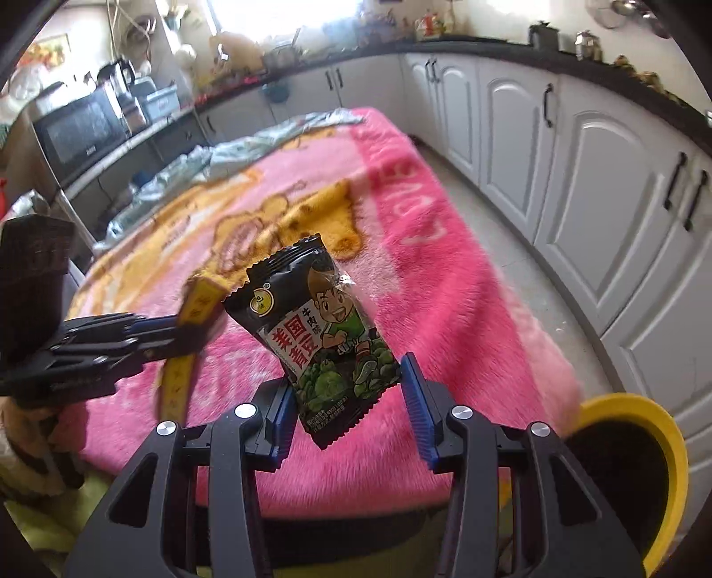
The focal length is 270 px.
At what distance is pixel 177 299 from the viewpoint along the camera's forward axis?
27.4 centimetres

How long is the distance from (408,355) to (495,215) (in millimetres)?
1171

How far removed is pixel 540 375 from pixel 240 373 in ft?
0.722

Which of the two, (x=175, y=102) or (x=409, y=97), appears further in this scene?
(x=409, y=97)

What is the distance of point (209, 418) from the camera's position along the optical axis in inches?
6.85

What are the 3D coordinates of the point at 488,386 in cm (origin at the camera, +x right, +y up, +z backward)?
(8.4, -5.9, -14.8)

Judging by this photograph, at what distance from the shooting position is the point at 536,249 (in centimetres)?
77.8

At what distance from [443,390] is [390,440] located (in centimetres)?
7.0

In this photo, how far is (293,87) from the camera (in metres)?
1.241

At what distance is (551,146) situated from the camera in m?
0.517

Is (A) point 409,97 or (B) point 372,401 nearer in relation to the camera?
(B) point 372,401

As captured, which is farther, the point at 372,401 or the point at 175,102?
the point at 175,102

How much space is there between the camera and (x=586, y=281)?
21.81 inches

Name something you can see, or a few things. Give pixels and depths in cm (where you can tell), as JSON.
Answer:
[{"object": "yellow-rimmed bin", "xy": [631, 471]}, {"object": "yellow wrapper", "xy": [196, 320], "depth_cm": 14.9}, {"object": "blanket", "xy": [444, 289], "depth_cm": 19.9}, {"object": "microwave", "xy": [80, 134]}]

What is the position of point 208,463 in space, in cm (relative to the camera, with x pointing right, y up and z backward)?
(-4.4, -5.2, -6.2)

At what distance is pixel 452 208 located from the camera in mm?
267

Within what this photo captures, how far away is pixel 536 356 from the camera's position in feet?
0.508

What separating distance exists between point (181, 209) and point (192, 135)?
131.1 cm
